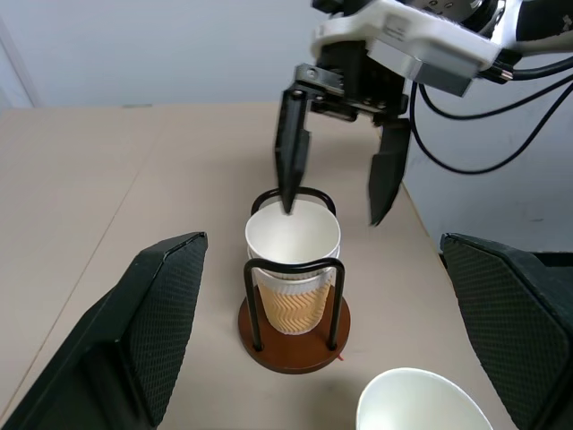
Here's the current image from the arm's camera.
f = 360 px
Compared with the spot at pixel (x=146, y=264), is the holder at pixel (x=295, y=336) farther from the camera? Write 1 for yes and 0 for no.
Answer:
1
